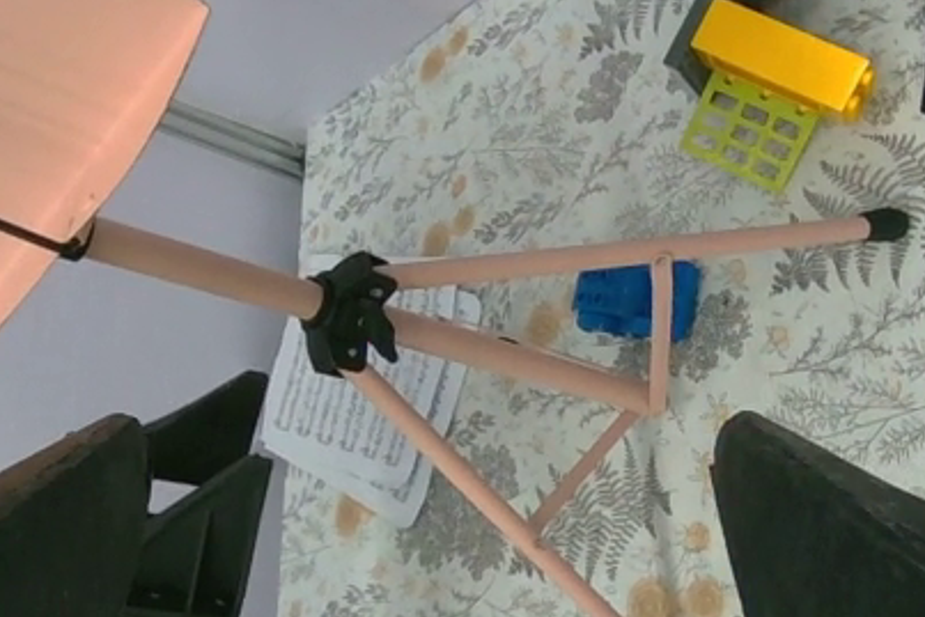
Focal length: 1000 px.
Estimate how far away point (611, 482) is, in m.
0.691
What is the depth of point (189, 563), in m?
0.453
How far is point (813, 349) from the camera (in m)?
0.595
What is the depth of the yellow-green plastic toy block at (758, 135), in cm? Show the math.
Actual span ≈ 7.3 cm
Opposite edges: (698, 107), (802, 155)
Apparent span = √((802 − 698)² + (155 − 107)²) = 115 px
Distance = focal length × actual span / apparent span = 1000 × 7.3 / 115 = 63.5 cm
